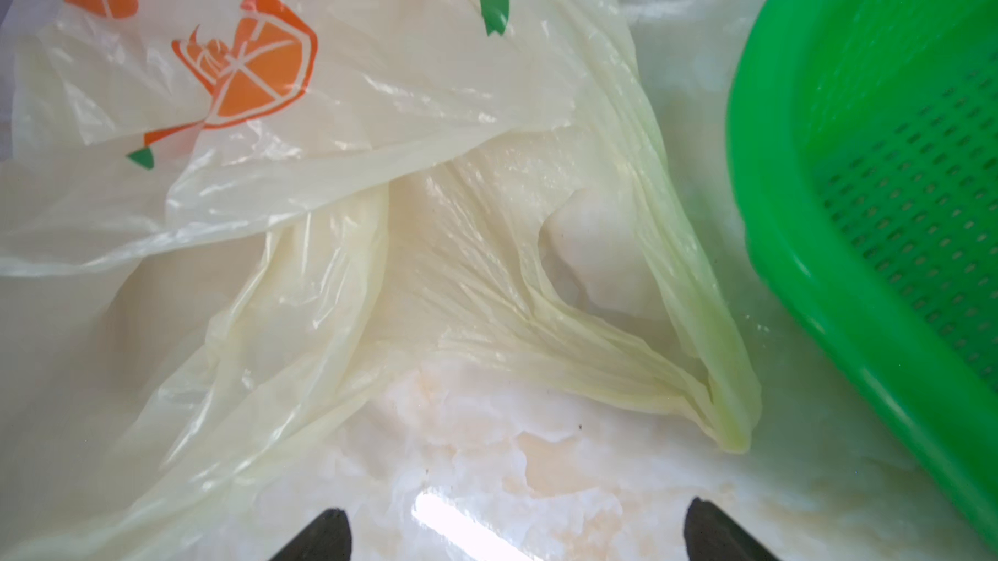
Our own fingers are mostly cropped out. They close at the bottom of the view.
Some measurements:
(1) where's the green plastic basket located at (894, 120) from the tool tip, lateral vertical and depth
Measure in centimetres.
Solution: 17.1 centimetres right, 8.8 centimetres up, 12.7 centimetres forward
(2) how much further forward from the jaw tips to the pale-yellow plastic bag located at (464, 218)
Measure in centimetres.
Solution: ~14.2 centimetres
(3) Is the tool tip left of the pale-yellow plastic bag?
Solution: No
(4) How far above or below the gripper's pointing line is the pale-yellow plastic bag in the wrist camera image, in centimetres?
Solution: 4.2 centimetres up
